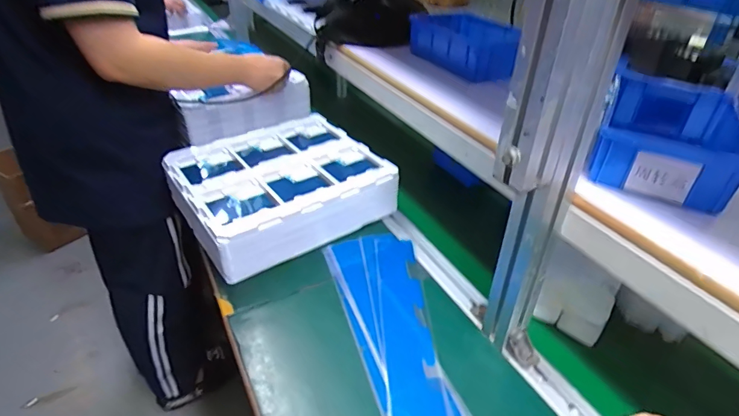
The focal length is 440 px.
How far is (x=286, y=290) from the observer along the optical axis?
0.65 m

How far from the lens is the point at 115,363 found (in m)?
1.34

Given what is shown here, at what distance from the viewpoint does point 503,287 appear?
0.53 m

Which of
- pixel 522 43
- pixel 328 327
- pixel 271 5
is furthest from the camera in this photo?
pixel 271 5

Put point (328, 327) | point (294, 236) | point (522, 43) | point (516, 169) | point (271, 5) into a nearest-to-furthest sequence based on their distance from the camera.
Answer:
point (522, 43) < point (516, 169) < point (328, 327) < point (294, 236) < point (271, 5)

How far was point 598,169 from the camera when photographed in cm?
45.2

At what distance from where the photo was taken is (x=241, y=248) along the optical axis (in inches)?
24.85

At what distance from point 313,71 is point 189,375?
95.1 cm

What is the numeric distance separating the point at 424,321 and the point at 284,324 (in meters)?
0.19

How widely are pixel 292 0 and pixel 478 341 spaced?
93.1cm

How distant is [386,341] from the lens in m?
0.57

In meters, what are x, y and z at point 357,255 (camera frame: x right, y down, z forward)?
(-0.020, 0.077, 0.708)

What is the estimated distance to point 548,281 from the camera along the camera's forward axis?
601 mm

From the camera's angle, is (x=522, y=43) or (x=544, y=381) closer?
(x=522, y=43)

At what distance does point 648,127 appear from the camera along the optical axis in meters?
0.57

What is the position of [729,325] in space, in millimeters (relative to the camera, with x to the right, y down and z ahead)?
(302, 98, 367)

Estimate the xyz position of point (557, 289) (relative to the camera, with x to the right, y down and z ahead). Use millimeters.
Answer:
(258, 111, 599)

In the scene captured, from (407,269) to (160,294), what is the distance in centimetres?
64.5

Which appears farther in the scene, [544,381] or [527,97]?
[544,381]

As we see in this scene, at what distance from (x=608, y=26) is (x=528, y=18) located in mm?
62

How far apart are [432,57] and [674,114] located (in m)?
0.38

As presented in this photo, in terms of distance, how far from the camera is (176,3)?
1.66m

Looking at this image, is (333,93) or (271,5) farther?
(333,93)
